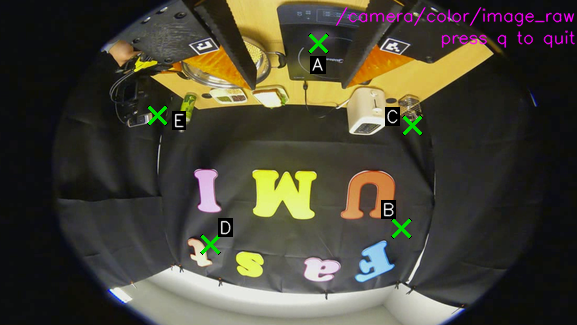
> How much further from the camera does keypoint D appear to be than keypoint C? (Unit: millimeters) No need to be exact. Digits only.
167
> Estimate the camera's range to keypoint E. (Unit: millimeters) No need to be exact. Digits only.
788
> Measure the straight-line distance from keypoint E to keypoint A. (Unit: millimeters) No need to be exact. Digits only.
1052
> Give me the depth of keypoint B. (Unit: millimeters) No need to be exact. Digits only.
733
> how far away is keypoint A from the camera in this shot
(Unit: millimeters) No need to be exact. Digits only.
285
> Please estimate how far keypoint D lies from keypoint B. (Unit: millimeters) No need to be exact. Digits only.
1212
